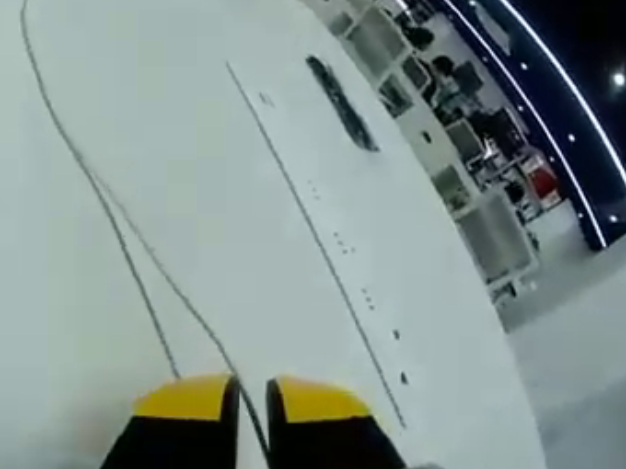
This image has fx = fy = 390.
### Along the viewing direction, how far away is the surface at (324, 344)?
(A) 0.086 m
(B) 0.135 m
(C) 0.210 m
(C)

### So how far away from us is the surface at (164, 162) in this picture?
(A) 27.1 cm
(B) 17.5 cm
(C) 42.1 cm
(B)

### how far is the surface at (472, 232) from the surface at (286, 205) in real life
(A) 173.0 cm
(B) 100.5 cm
(A)

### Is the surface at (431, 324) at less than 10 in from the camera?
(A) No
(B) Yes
(A)

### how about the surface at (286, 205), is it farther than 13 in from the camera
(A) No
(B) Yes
(A)

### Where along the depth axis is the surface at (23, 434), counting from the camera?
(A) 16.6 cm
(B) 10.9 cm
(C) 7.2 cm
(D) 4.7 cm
(C)

